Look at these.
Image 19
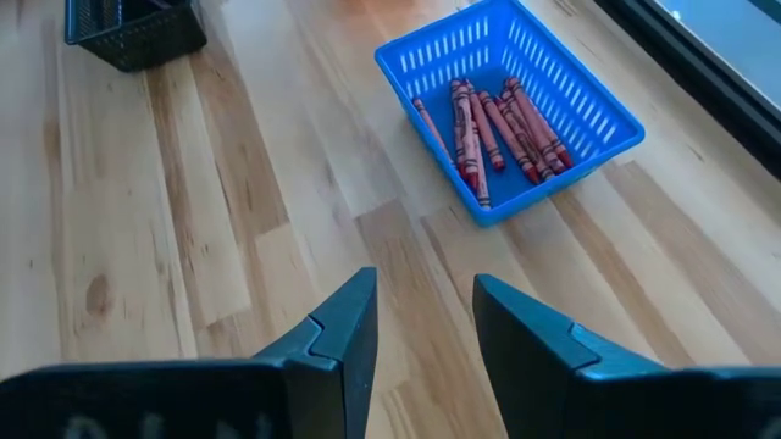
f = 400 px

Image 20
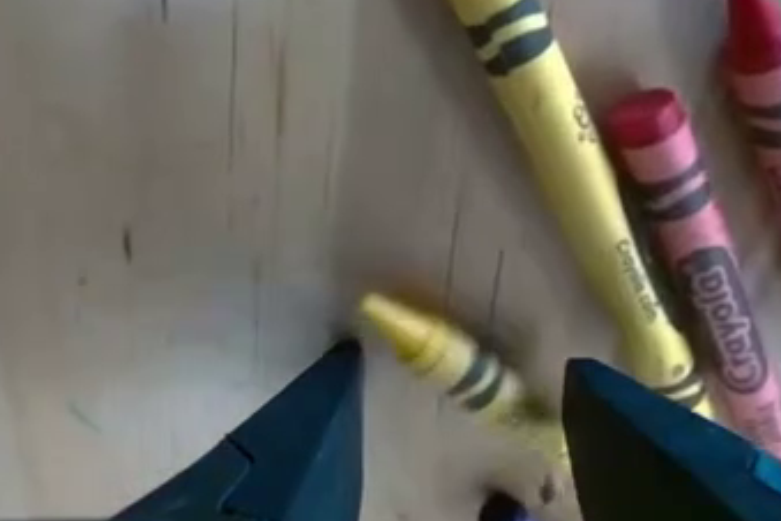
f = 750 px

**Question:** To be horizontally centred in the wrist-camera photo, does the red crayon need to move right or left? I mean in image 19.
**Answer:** left

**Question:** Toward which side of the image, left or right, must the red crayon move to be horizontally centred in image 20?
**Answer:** left

